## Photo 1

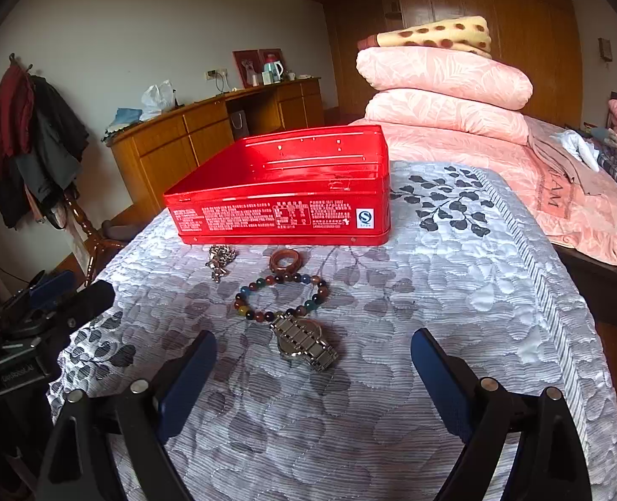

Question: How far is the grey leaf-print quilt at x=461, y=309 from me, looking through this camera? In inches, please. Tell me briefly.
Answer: The camera is 6.5 inches from the grey leaf-print quilt at x=461, y=309.

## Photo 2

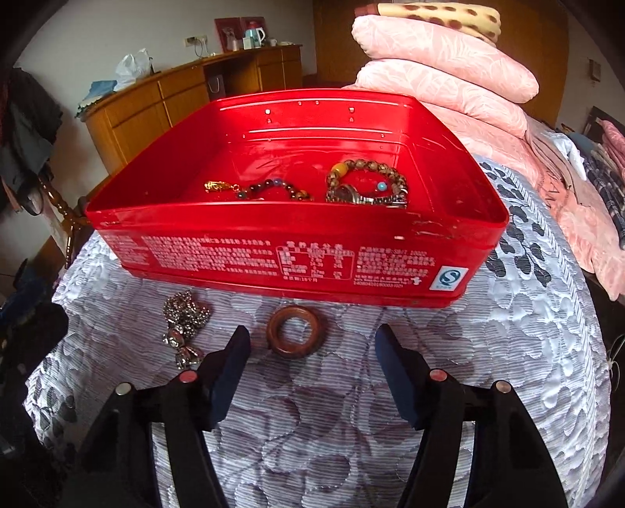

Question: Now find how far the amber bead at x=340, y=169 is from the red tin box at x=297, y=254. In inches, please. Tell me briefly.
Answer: 5.2 inches

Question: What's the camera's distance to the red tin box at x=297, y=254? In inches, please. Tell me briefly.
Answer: I'd say 4.2 inches.

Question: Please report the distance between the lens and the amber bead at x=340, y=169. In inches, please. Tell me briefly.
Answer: The depth is 8.1 inches.

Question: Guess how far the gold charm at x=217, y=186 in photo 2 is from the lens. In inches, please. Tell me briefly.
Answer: 8.1 inches, roughly.

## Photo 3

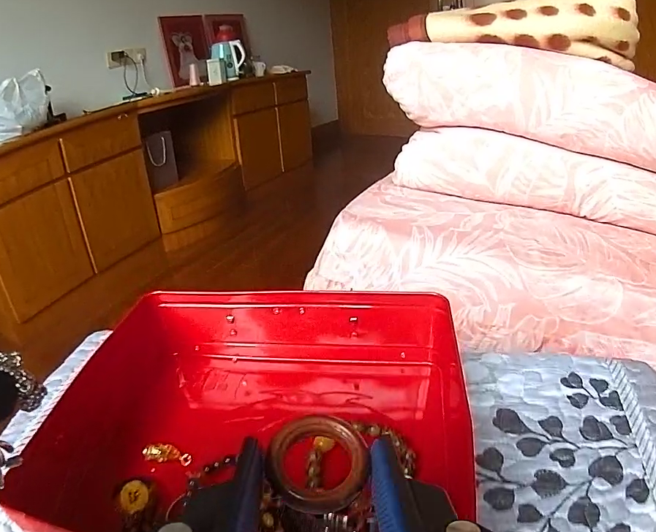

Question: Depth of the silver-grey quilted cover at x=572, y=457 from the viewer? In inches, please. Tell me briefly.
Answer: Around 10.1 inches.

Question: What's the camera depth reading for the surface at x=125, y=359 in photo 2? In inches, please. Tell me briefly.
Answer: Roughly 4.5 inches from the viewpoint.

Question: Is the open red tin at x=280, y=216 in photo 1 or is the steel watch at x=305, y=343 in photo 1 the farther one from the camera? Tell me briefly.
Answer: The open red tin lies farther out.

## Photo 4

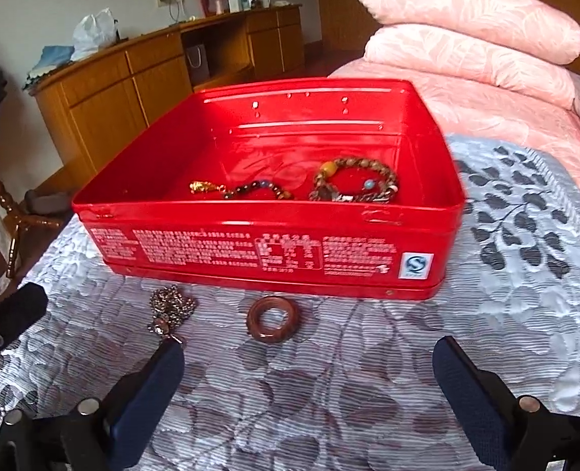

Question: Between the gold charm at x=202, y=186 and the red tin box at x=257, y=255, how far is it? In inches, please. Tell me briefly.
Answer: That's roughly 5.5 inches.

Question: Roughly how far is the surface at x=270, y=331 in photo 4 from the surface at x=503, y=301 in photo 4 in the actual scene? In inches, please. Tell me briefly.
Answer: I get 5.7 inches.

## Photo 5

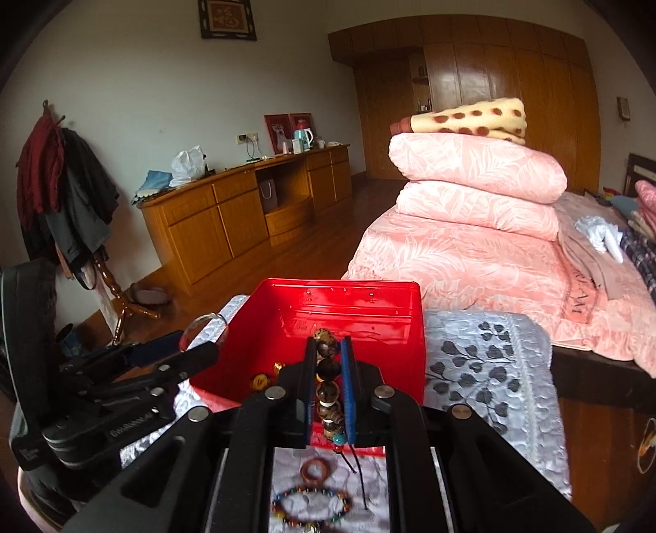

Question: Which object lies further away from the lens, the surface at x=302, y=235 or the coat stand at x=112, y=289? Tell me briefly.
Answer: The surface at x=302, y=235 sits farther back.

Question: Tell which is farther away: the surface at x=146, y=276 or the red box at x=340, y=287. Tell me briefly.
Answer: Probably the surface at x=146, y=276.

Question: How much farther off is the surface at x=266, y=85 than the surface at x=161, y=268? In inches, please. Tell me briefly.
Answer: 13.9 inches farther.

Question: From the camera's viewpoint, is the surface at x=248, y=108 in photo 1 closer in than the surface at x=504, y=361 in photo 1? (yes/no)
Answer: No

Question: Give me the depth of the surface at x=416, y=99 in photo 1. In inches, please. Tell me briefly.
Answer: I'd estimate 29.8 inches.

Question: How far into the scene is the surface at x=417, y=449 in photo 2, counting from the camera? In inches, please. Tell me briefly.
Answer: It's 3.3 inches away.

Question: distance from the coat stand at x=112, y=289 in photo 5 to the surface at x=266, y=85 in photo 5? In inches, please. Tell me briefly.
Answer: 93.7 inches

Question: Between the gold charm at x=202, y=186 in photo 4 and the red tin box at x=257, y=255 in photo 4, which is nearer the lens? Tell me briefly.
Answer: Should be the red tin box.

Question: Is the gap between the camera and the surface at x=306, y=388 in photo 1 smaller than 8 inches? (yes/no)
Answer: Yes

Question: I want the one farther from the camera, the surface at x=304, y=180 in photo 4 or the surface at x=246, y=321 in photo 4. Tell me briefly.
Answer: The surface at x=304, y=180 in photo 4, it's more distant.

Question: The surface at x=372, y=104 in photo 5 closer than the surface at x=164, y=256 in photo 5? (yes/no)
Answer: No

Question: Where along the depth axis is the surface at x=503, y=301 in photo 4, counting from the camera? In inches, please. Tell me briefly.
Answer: That's 6.2 inches.

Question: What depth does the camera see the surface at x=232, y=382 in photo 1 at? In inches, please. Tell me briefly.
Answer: Maybe 6.0 inches.

